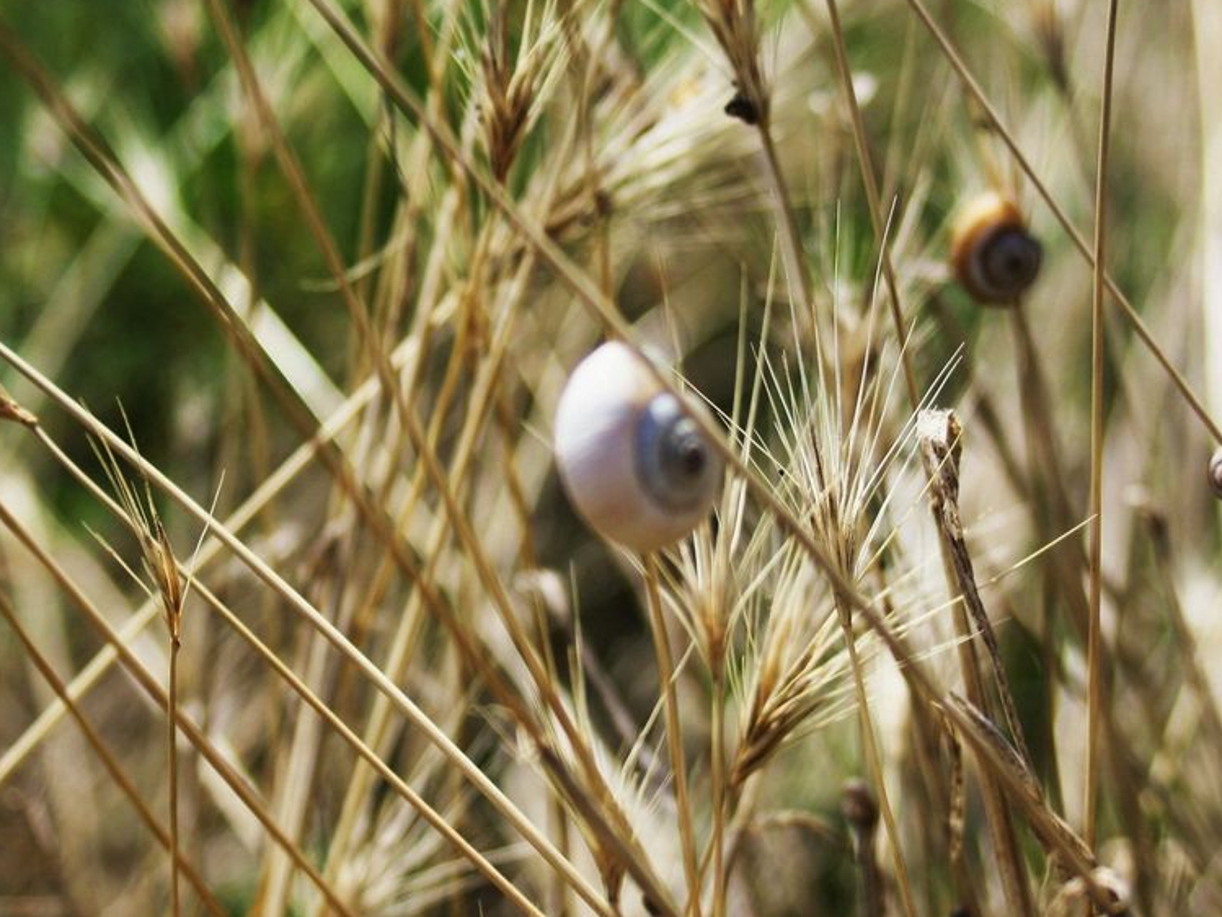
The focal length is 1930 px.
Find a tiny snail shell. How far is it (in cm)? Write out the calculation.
Position in the image: (632, 452)
Endpoints: (586, 356), (674, 539)
Span in pixels = sqrt((674 - 586)^2 + (539 - 356)^2) = 203 px
Real span ≈ 1.4 cm
Distance = focal length * real span / span in pixels = 1930 * 1.4 / 203 = 13.3 cm
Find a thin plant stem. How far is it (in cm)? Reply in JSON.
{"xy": [1098, 418], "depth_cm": 15.4}
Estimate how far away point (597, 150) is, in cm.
17.9
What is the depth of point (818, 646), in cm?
14.6
